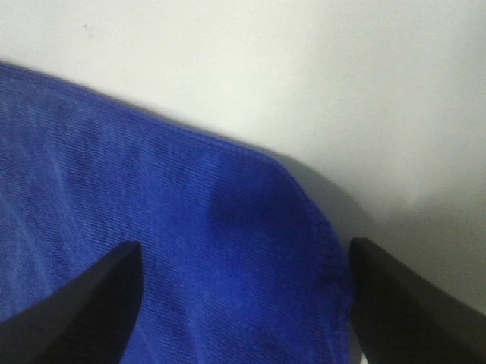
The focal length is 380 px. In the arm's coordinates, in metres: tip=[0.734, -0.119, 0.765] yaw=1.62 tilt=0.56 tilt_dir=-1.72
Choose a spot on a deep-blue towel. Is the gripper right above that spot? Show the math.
Deep-blue towel: pixel (248, 283)
Going straight down, the gripper lands at: (269, 245)
Error right in the picture ≈ -0.007 m
Error up in the picture ≈ -0.017 m
Picture right, in the arm's axes = (cos(yaw), sin(yaw)) = (cos(1.62), sin(1.62)) = (-0.049, 0.999)
Picture up, in the arm's axes = (-sin(yaw), cos(yaw)) = (-0.999, -0.049)
Move = error right * picture right + error up * picture up = -0.007 * (-0.049, 0.999) + (-0.017) * (-0.999, -0.049) = (0.017, -0.006) m
Target = tip + move = (0.734, -0.119) + (0.017, -0.006) = (0.751, -0.125) m
Distance to move = sqrt(0.017^2 + (-0.006)^2) = 0.018 m
Lined up (within 0.02 m)? 0.018 < 0.02, so yes
